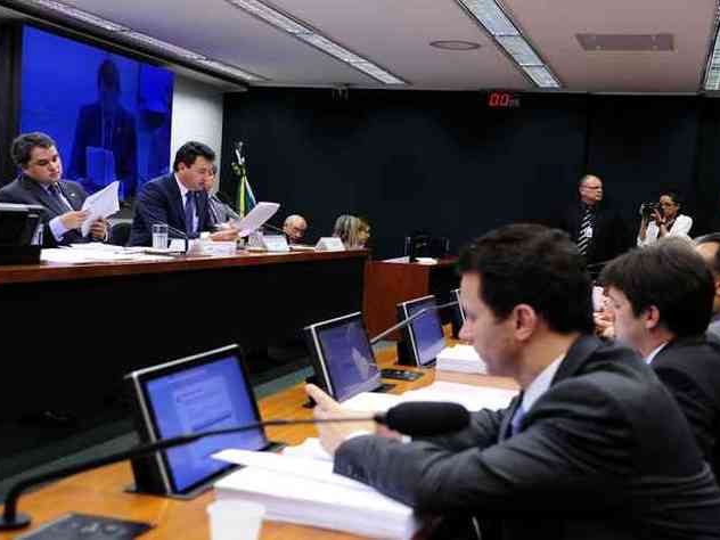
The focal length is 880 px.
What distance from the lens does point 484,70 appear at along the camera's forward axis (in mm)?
8622

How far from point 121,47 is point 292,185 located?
10.2 feet

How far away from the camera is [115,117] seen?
8.21 meters

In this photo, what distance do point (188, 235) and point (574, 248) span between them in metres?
4.13

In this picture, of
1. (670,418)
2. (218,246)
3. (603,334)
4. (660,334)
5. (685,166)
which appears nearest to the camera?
(670,418)

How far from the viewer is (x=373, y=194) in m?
10.5

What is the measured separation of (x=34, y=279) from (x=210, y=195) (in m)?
2.56

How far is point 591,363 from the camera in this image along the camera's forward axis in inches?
54.2

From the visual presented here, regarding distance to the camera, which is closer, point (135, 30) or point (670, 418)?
point (670, 418)

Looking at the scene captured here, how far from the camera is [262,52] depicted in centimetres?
830

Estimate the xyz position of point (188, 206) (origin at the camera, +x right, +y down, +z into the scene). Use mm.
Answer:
(-1042, -384, 5373)

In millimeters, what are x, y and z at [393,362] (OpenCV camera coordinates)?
(121, 335, 3170)

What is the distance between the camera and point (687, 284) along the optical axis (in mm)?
2016

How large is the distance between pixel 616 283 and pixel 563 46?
5.50 metres

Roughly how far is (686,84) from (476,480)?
845cm

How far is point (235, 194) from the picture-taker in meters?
10.8

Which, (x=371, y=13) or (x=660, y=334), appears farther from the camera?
(x=371, y=13)

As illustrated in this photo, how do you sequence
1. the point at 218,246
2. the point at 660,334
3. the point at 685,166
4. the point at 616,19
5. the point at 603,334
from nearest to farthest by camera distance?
the point at 660,334 < the point at 603,334 < the point at 218,246 < the point at 616,19 < the point at 685,166

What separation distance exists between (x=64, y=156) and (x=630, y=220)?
591 cm

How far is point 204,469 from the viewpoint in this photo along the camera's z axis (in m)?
1.64

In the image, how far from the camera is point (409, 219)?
410 inches

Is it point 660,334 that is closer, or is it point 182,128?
point 660,334

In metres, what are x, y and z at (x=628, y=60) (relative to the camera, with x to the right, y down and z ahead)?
(2.36, -1.84, 7.69)
